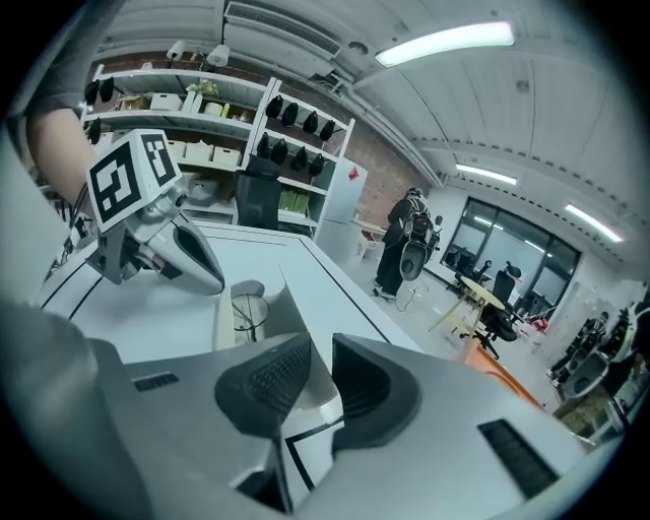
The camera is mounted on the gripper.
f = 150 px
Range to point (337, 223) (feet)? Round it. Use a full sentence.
The picture puts point (337, 223) at a depth of 7 ft.
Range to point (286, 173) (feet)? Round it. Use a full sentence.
The picture puts point (286, 173) at a depth of 7 ft.
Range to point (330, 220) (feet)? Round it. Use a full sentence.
The picture puts point (330, 220) at a depth of 7 ft.
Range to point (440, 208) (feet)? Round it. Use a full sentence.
The picture puts point (440, 208) at a depth of 13 ft.
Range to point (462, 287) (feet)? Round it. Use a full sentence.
The picture puts point (462, 287) at a depth of 11 ft.
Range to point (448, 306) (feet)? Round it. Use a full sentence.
The picture puts point (448, 306) at a depth of 8 ft.
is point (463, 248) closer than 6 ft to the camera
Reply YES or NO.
NO
